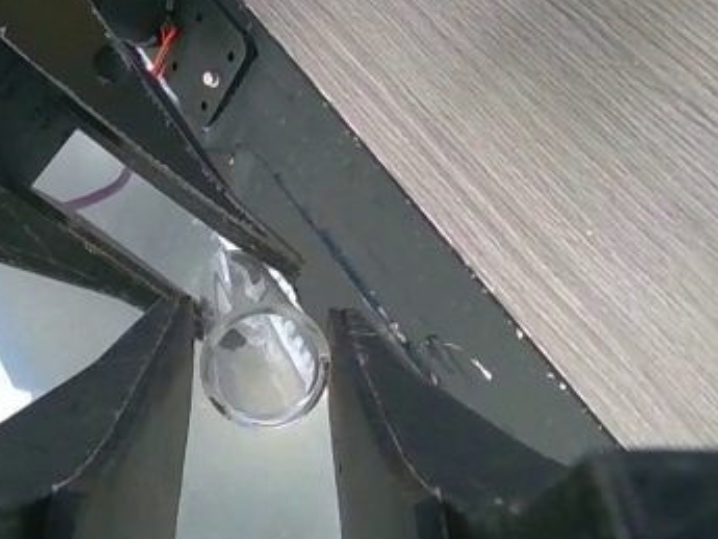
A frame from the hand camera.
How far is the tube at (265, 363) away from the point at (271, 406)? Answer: 0.3 inches
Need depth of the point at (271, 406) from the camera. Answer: 5.5 inches
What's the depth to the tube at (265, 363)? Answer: 5.5 inches
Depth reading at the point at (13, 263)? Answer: 7.0 inches
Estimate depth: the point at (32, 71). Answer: 7.6 inches
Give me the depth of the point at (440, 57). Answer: 16.1 inches
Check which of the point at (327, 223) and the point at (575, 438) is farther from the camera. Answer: the point at (327, 223)
